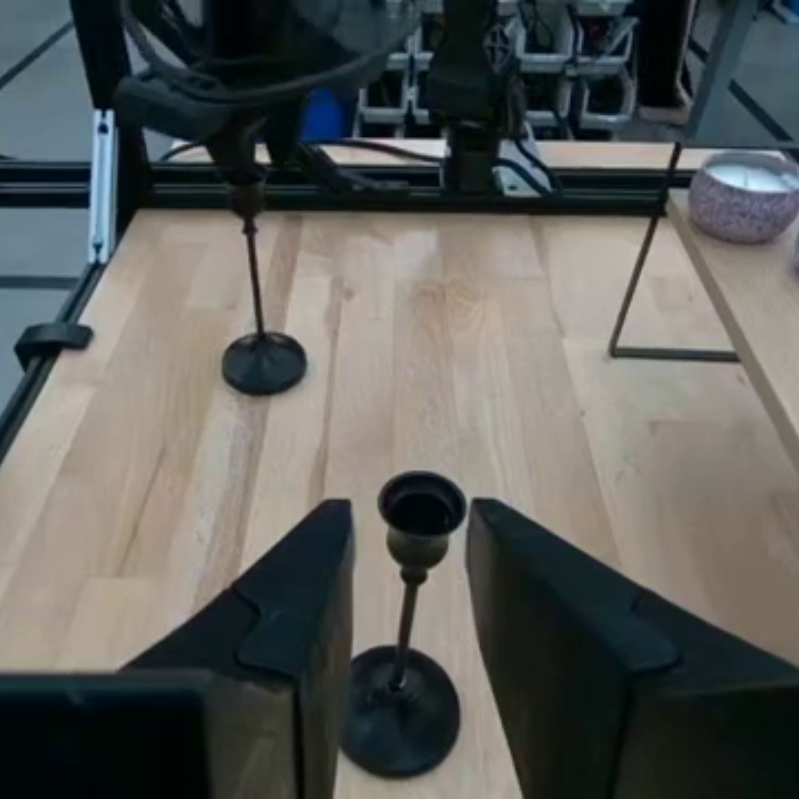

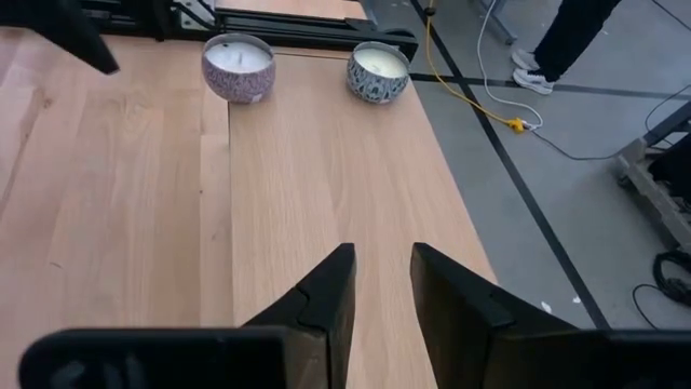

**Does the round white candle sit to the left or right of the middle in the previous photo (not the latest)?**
right

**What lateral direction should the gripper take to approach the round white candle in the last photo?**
left

